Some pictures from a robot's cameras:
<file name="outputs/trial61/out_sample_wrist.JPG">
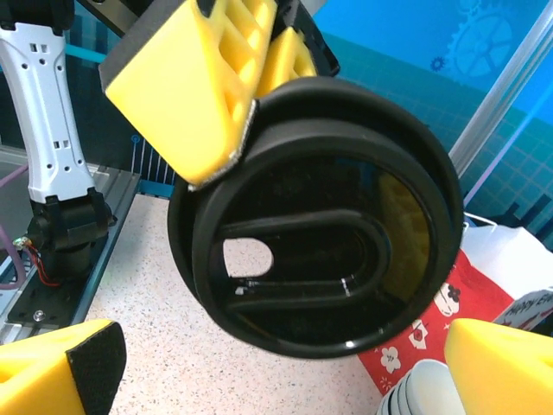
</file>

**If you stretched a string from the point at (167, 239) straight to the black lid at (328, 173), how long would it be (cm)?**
60.0 centimeters.

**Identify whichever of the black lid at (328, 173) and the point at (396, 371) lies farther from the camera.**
The point at (396, 371).

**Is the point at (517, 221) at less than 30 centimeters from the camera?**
No.

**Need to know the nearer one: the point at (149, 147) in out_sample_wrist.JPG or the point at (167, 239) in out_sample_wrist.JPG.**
The point at (167, 239) in out_sample_wrist.JPG.

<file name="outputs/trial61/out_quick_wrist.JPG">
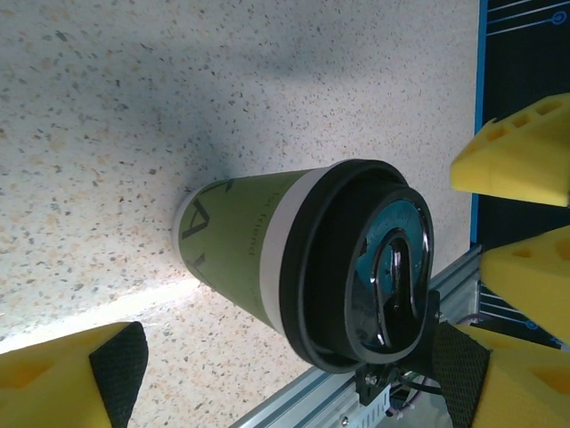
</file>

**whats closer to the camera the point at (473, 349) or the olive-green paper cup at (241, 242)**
The point at (473, 349).

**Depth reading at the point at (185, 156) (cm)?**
20.8 centimeters.

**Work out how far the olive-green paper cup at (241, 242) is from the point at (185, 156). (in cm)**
9.1 centimeters.

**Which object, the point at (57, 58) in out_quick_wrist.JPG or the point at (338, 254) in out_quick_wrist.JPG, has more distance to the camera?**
The point at (57, 58) in out_quick_wrist.JPG.

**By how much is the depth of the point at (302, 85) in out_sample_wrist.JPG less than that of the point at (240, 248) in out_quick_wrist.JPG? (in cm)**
5.6 centimeters.

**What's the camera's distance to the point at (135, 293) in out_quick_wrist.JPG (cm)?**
19.4 centimeters.

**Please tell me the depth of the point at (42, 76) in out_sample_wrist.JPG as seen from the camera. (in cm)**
37.7 centimeters.

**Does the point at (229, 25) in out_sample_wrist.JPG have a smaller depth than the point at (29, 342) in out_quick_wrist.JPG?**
Yes.

